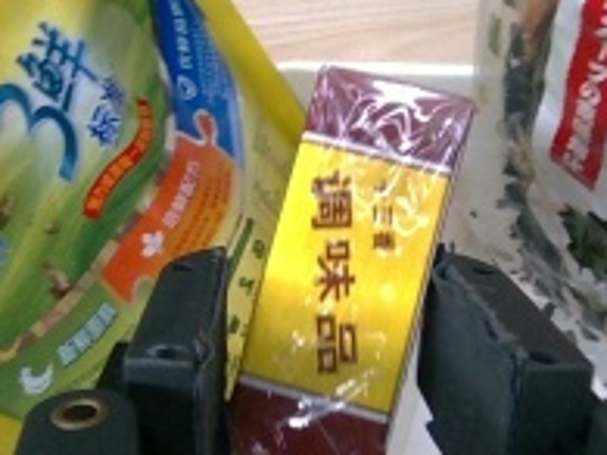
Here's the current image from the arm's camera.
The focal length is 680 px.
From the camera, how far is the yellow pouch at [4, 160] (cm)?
Roughly 13.7 cm.

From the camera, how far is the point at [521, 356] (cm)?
Roughly 7.4 cm.

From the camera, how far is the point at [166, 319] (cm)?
Roughly 8.0 cm.

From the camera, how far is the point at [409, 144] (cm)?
Roughly 9.7 cm.

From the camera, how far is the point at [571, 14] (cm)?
Roughly 13.2 cm.

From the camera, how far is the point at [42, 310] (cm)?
Roughly 14.0 cm.

